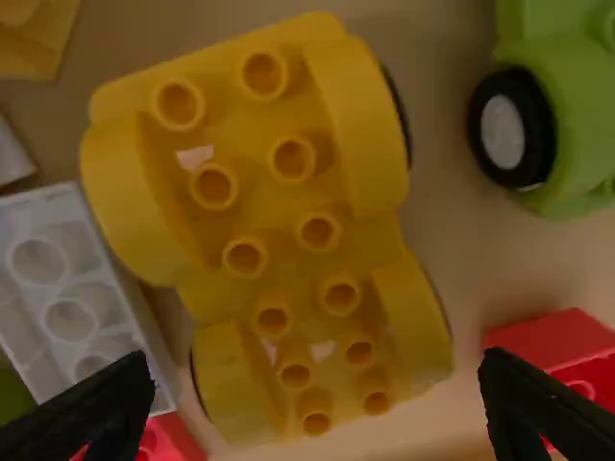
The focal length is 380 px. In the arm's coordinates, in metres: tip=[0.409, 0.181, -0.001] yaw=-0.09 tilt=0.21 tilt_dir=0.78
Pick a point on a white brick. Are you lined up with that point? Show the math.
White brick: pixel (73, 287)
Going straight down, the gripper lands at: (317, 370)
Gap right in the image ≈ -0.058 m
Gap up in the image ≈ 0.023 m
Image right, in the arm's axes = (cos(yaw), sin(yaw)) = (cos(-0.09), sin(-0.09)) = (0.996, -0.090)
Image up, in the arm's axes = (-sin(yaw), cos(yaw)) = (0.090, 0.996)
Move = gap right × image right + gap up × image up = -0.058 × (0.996, -0.090) + 0.023 × (0.090, 0.996) = (-0.056, 0.028) m
New position = tip + move = (0.409, 0.181) + (-0.056, 0.028) = (0.353, 0.209) m
Distance to move = √((-0.056)² + 0.028²) = 0.063 m
Lined up (within 0.02 m)? 0.063 ≥ 0.02, so no
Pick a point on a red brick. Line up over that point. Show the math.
Red brick: pixel (557, 341)
Going straight down, the gripper lands at: (317, 370)
Gap right in the image ≈ 0.071 m
Gap up in the image ≈ -0.002 m
Image right, in the arm's axes = (cos(yaw), sin(yaw)) = (cos(-0.09), sin(-0.09)) = (0.996, -0.090)
Image up, in the arm's axes = (-sin(yaw), cos(yaw)) = (0.090, 0.996)
Move = gap right × image right + gap up × image up = 0.071 × (0.996, -0.090) + (-0.002) × (0.090, 0.996) = (0.071, -0.008) m
New position = tip + move = (0.409, 0.181) + (0.071, -0.008) = (0.480, 0.173) m
Distance to move = √(0.071² + (-0.008)²) = 0.071 m
Lined up already (within 0.02 m)? 0.071 ≥ 0.02, so no
